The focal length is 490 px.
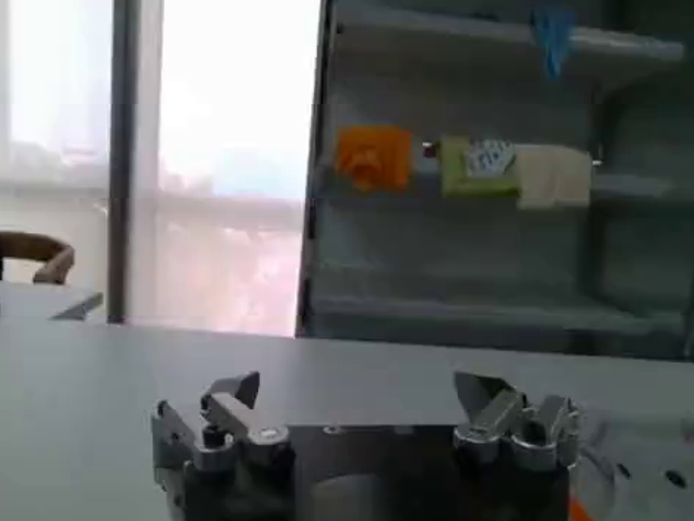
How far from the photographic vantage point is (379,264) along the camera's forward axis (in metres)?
1.578

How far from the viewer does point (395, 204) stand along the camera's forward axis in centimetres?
155.0

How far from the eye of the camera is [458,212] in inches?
62.03

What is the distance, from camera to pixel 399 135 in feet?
3.821

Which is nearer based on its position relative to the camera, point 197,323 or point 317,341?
point 317,341

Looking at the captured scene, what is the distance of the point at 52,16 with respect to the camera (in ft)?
5.275

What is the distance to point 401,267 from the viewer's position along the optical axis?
1586mm

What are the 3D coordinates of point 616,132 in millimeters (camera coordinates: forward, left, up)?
(1517, -829, 393)

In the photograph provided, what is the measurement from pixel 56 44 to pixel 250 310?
115.0 centimetres

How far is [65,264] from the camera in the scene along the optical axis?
138.2 cm

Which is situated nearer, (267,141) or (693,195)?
(693,195)

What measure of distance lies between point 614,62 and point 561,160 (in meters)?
0.359

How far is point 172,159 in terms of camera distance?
1.695 meters

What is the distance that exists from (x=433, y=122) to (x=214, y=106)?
75.4cm

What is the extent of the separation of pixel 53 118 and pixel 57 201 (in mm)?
296

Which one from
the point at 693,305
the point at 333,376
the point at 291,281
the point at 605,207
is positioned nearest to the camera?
the point at 333,376

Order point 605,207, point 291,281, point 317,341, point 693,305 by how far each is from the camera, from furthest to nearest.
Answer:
point 291,281, point 605,207, point 693,305, point 317,341

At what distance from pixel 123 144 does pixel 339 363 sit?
1.436 m

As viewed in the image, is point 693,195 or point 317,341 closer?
point 317,341

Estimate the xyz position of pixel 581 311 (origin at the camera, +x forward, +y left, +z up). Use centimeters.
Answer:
(130.1, -61.7, -13.5)

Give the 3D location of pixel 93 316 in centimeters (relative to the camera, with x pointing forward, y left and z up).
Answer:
(176.5, 95.2, -20.9)

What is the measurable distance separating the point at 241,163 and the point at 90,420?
1382mm

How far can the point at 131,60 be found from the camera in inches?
64.67
